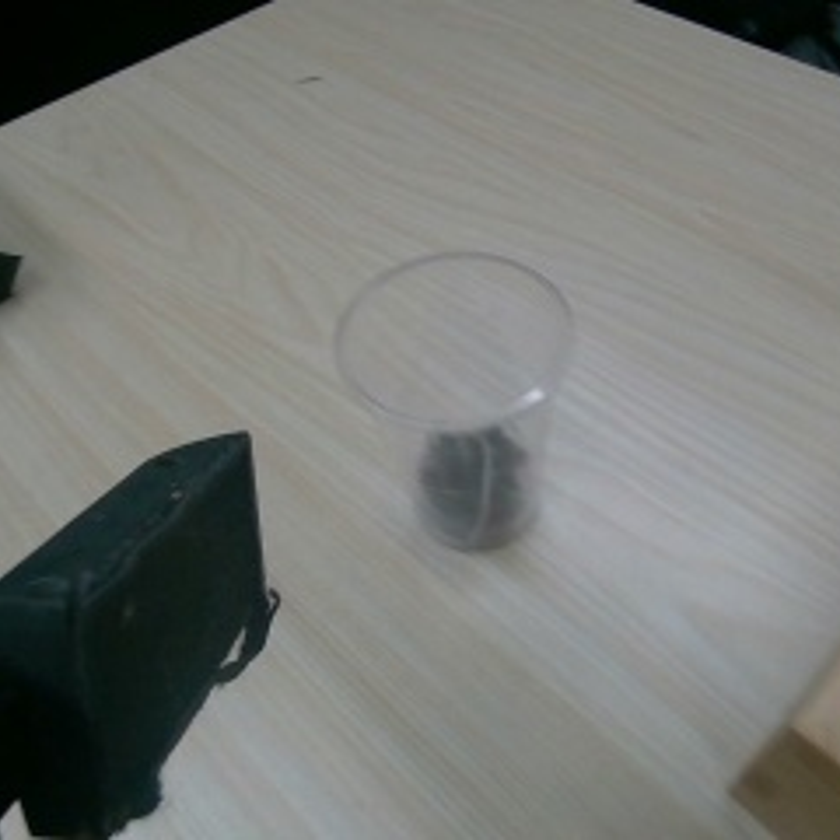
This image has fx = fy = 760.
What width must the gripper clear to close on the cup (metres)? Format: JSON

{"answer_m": 0.061}

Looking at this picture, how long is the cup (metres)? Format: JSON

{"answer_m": 0.089}

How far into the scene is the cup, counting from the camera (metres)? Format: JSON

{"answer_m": 0.256}

